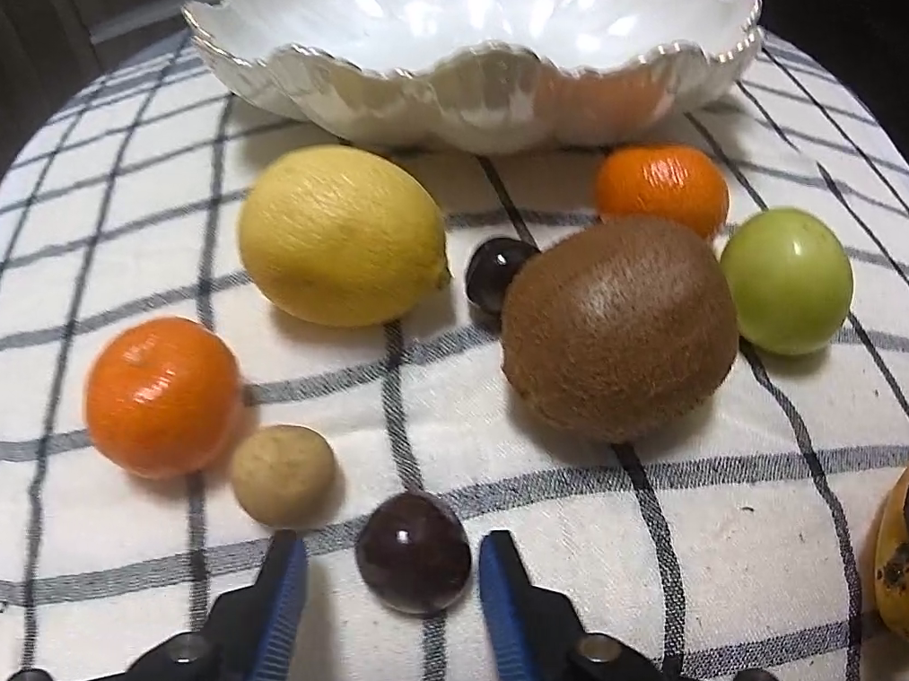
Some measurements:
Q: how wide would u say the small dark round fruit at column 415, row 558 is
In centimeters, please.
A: 2.7 centimeters
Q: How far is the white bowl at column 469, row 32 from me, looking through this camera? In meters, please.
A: 0.285 meters
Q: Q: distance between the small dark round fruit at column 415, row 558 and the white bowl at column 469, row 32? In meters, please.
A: 0.315 meters
